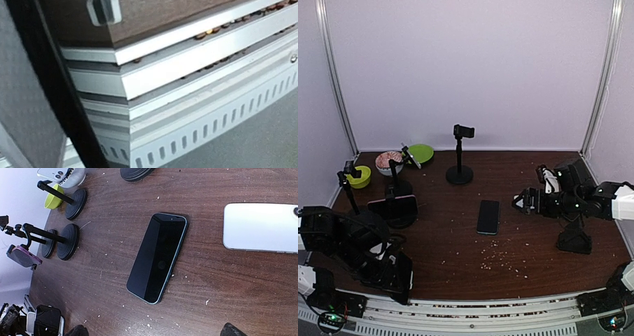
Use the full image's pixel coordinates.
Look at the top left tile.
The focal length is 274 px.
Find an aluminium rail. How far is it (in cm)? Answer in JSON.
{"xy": [234, 56], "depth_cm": 20.9}
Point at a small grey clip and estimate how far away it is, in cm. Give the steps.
Position in the image: (102, 9)
Opposite edges: (89, 14), (120, 6)
Span in the image = √((120 − 89)² + (14 − 6)²) = 32 px
Real span ≈ 1.5 cm
Distance from the camera = focal length × real span / span in the image = 274 × 1.5 / 32 = 12.8 cm
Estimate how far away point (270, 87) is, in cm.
24.9
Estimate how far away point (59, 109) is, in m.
0.068
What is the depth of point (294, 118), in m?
0.312
